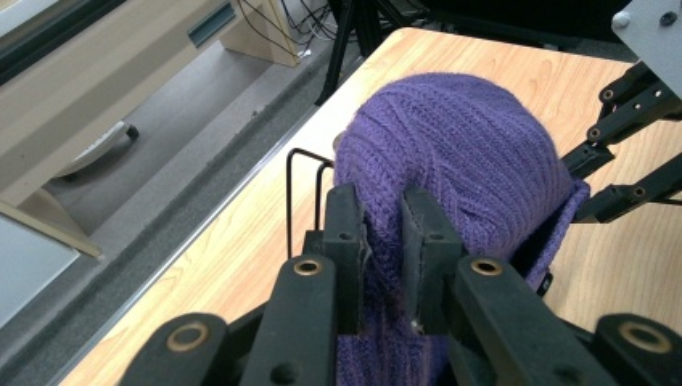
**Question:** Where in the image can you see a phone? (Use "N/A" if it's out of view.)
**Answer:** N/A

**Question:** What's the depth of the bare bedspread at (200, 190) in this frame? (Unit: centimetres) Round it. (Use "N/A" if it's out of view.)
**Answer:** N/A

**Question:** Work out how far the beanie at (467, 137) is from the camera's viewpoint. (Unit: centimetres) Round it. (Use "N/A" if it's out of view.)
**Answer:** 12 cm

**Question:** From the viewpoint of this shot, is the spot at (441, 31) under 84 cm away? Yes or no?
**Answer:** No

